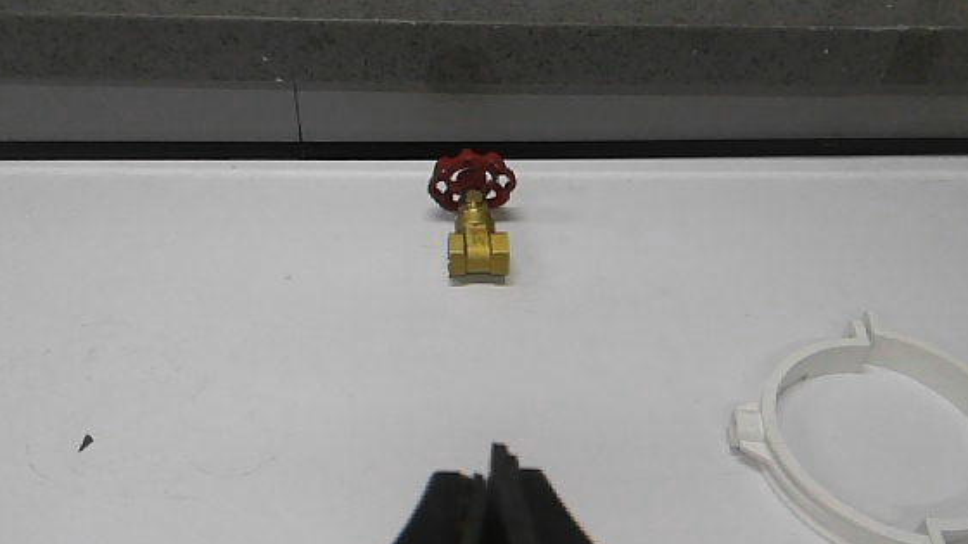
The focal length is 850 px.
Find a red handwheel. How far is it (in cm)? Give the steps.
Pixel: (465, 171)
Endpoints: (428, 182), (514, 175)
Apparent size = √((514 − 428)² + (182 − 175)²) = 86 px
Physical size ≈ 5.1 cm
Distance = focal length × physical size / apparent size = 850 × 5.1 / 86 = 50.4 cm
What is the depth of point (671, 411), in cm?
41.9
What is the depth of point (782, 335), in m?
0.461
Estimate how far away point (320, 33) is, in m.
0.494
